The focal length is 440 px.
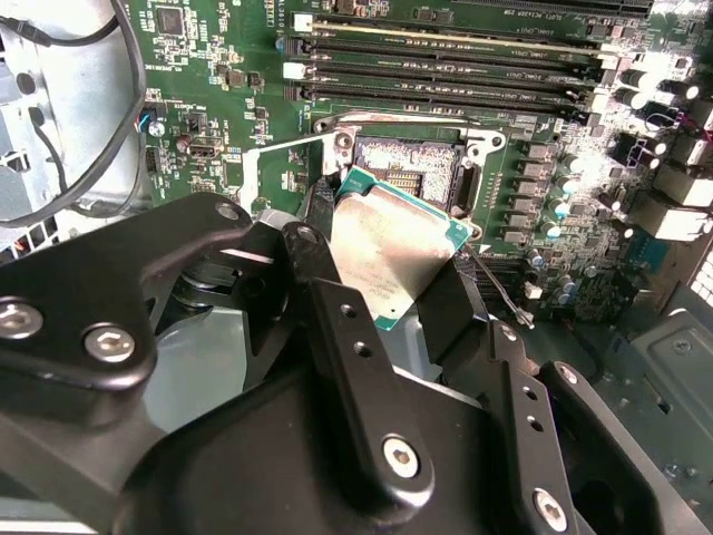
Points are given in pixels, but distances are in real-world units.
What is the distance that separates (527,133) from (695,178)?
87mm

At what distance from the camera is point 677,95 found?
0.22 meters

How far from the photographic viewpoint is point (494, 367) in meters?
0.10

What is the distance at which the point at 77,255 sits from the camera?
76mm

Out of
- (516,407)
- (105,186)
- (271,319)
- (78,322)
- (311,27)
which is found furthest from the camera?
(105,186)

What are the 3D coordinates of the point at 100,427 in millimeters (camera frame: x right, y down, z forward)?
(-36, 23, 62)

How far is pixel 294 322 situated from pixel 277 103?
0.544 ft

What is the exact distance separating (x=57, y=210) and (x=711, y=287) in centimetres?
31.9

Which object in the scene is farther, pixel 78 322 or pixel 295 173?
pixel 295 173

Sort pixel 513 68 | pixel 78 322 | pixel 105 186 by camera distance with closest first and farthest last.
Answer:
pixel 78 322, pixel 513 68, pixel 105 186

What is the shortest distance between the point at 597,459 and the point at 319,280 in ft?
0.24

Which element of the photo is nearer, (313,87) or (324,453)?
(324,453)

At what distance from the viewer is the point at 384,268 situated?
0.482 feet

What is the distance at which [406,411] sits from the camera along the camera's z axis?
7.2 cm

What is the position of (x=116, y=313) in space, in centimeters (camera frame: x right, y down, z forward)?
(-3.8, 0.8, 6.9)

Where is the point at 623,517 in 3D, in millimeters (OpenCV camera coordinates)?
(53, 50, 87)

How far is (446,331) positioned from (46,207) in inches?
6.54

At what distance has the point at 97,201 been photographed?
26.8 cm

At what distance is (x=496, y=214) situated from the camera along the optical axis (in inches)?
10.28

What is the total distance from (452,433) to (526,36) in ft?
0.66

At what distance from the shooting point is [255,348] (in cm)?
10.9

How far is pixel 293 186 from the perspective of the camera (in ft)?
0.82
